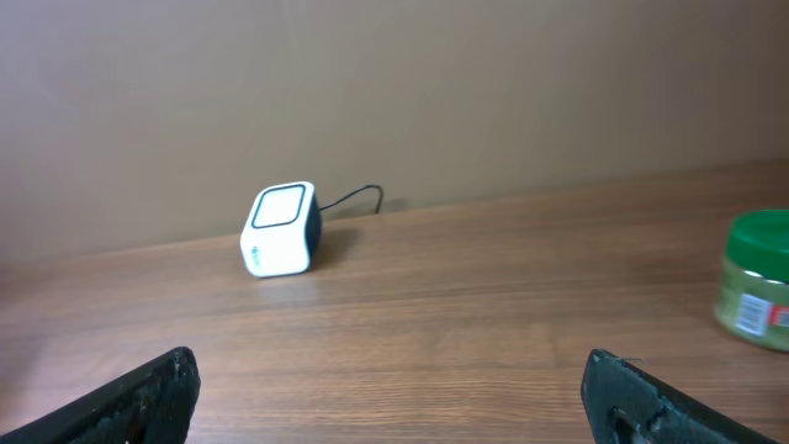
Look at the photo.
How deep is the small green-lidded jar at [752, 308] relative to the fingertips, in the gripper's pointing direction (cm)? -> 16.1 cm
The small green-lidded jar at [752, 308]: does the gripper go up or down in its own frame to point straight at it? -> down
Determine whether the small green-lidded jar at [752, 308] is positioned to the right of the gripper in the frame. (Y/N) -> Y
